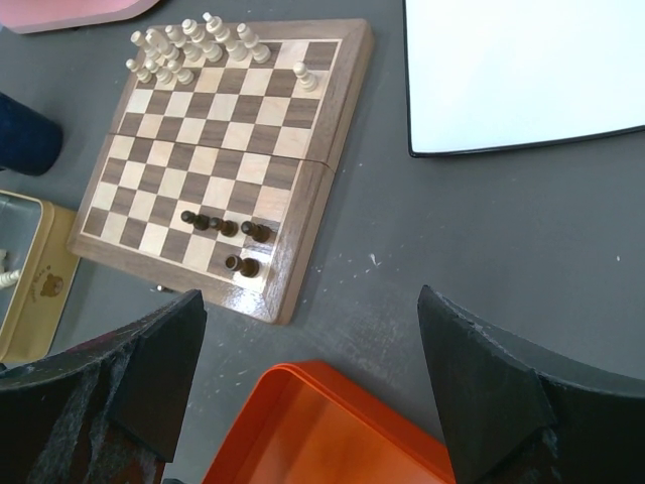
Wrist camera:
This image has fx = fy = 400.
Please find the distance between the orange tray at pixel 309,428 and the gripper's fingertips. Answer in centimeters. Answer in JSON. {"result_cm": 21.1}
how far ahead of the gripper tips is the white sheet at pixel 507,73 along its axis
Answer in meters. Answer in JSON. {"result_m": 0.220}
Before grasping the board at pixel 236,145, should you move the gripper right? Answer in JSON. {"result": false}
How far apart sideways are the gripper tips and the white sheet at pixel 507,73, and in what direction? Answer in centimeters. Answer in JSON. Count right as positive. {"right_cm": 15.0}
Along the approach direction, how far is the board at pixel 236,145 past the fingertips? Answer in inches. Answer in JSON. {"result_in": 9.3}
